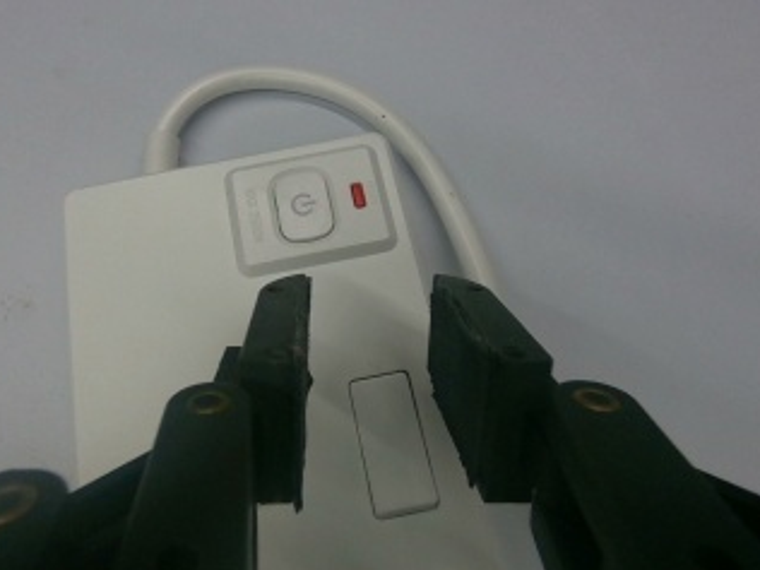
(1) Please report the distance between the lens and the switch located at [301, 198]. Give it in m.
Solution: I'd estimate 0.127 metres.
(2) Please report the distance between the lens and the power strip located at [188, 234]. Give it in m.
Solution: I'd estimate 0.128 metres.
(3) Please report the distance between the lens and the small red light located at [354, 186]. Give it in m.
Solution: I'd estimate 0.128 metres.
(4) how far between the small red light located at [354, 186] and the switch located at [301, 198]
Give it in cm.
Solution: approx 1.3 centimetres
